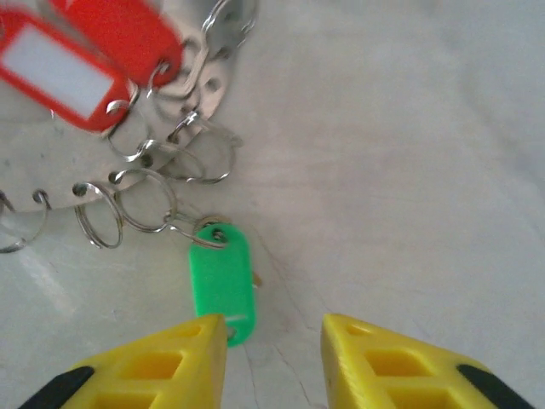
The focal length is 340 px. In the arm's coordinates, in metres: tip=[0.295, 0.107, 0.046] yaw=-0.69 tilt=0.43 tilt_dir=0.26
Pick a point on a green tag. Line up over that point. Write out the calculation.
Green tag: pixel (221, 285)
Going straight down, the gripper lands at: (251, 293)
Error right in the image ~ -0.011 m
Error up in the image ~ 0.004 m
Image right, in the arm's axes = (cos(yaw), sin(yaw)) = (cos(-0.69), sin(-0.69)) = (0.771, -0.637)
Image up, in the arm's axes = (-sin(yaw), cos(yaw)) = (0.637, 0.771)
Move = error right * image right + error up * image up = -0.011 * (0.771, -0.637) + 0.004 * (0.637, 0.771) = (-0.006, 0.010) m
Goal = tip + move = (0.295, 0.107) + (-0.006, 0.010) = (0.289, 0.117) m
Length of the move = sqrt((-0.006)**2 + 0.010**2) = 0.012 m
Lined up already (within 0.02 m)? 0.012 < 0.02, so yes
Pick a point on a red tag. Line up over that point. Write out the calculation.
Red tag: pixel (77, 60)
Going straight down, the gripper lands at: (251, 293)
Error right in the image ~ -0.053 m
Error up in the image ~ 0.080 m
Image right, in the arm's axes = (cos(yaw), sin(yaw)) = (cos(-0.69), sin(-0.69)) = (0.771, -0.637)
Image up, in the arm's axes = (-sin(yaw), cos(yaw)) = (0.637, 0.771)
Move = error right * image right + error up * image up = -0.053 * (0.771, -0.637) + 0.080 * (0.637, 0.771) = (0.010, 0.095) m
Goal = tip + move = (0.295, 0.107) + (0.010, 0.095) = (0.305, 0.202) m
Length of the move = sqrt(0.010**2 + 0.095**2) = 0.096 m
Lined up already (within 0.02 m)? 0.096 >= 0.02, so no
